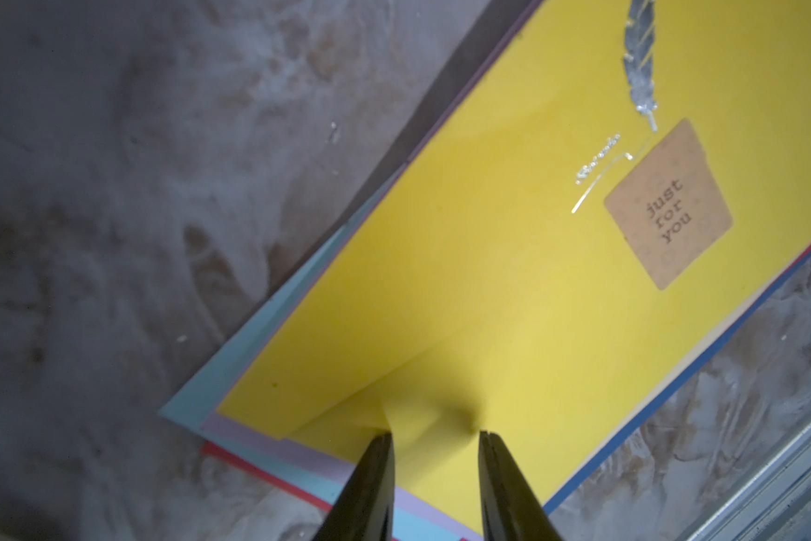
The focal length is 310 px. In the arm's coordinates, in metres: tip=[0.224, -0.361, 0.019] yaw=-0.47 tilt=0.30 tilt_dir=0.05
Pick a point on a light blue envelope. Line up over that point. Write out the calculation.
Light blue envelope: at (203, 392)
Where the gripper would land: (437, 449)
Error right in the picture ≈ -0.059 m
Error up in the picture ≈ 0.027 m
Picture right, in the arm's axes = (cos(yaw), sin(yaw)) = (cos(-0.47), sin(-0.47)) = (0.892, -0.453)
Picture up, in the arm's axes = (-sin(yaw), cos(yaw)) = (0.453, 0.892)
Move = error right × picture right + error up × picture up = -0.059 × (0.892, -0.453) + 0.027 × (0.453, 0.892) = (-0.040, 0.051) m
Target = tip + move = (0.224, -0.361) + (-0.040, 0.051) = (0.184, -0.310) m
Length of the move = √((-0.040)² + 0.051²) = 0.065 m
Lined up to begin with (within 0.02 m)? 0.065 ≥ 0.02, so no
